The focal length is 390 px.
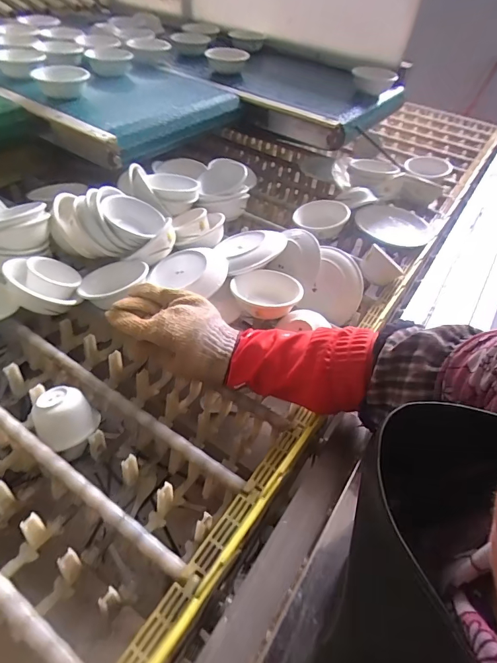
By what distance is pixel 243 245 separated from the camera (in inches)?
26.97

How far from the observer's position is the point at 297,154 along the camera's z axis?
1143 mm

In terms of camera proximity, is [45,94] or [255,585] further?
[45,94]

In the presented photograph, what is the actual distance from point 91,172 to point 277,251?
0.519 metres

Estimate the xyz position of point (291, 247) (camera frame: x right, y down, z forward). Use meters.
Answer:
(0.073, -0.144, 0.673)

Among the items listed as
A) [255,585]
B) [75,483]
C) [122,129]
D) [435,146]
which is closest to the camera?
[255,585]

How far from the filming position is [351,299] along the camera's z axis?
66.0cm

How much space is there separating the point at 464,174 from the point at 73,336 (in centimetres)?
105.6

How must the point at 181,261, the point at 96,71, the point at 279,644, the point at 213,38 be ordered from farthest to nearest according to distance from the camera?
the point at 213,38, the point at 96,71, the point at 181,261, the point at 279,644

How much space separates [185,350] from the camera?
1.623 feet

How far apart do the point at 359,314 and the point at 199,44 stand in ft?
2.959

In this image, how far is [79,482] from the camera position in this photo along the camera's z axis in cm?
41.3

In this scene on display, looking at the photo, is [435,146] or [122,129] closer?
[122,129]

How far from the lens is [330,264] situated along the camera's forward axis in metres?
0.665

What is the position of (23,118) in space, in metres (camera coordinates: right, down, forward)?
(-0.436, -0.413, 0.758)

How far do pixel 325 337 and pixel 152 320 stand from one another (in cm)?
21.7

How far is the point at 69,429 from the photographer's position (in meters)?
0.461

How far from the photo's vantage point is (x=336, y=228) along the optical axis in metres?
0.783

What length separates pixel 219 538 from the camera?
15.25 inches

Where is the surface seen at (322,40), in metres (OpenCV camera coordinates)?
(0.242, -0.954, 1.285)

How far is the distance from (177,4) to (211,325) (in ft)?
4.310

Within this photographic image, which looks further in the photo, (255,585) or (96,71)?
(96,71)

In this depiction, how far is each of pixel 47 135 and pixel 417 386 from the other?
0.847 meters
